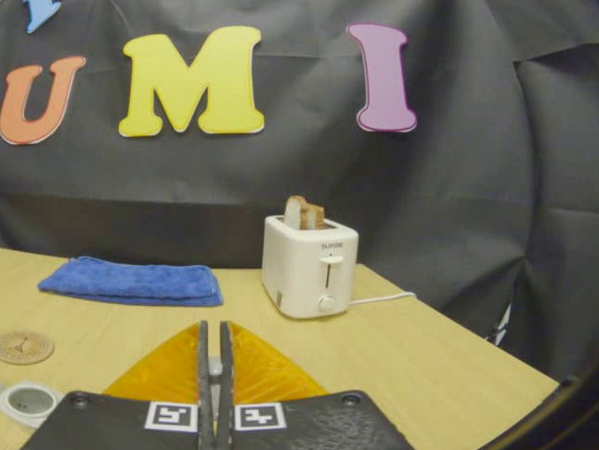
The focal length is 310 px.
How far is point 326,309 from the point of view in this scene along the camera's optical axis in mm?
444

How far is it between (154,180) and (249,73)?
0.346m

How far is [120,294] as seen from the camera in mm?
441

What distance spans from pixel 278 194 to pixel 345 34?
0.456m

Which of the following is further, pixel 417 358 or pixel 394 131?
pixel 394 131

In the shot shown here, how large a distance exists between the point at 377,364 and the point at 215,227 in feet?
1.474

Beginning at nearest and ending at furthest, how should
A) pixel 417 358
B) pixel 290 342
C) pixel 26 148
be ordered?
1. pixel 417 358
2. pixel 290 342
3. pixel 26 148

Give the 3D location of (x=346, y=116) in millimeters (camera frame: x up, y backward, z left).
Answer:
(251, -586, -111)

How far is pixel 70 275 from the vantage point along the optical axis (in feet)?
1.472

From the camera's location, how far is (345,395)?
8.0 cm

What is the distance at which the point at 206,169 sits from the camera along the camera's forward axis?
0.592 m

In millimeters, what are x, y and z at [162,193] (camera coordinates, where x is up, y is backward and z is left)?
(73, -583, 293)

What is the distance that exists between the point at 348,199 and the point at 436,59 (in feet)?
1.465

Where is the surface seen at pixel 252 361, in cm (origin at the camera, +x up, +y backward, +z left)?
(-6.3, -10.8, 1.5)

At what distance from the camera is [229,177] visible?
598mm

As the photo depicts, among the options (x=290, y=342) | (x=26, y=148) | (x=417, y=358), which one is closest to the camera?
(x=417, y=358)

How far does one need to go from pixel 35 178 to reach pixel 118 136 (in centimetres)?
27.4

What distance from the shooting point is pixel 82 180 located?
0.546 metres

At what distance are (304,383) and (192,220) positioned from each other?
1.861 ft

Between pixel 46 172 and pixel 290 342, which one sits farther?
pixel 46 172

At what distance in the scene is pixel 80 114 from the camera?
528mm

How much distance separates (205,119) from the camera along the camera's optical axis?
57.5 centimetres

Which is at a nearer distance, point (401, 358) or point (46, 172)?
point (401, 358)
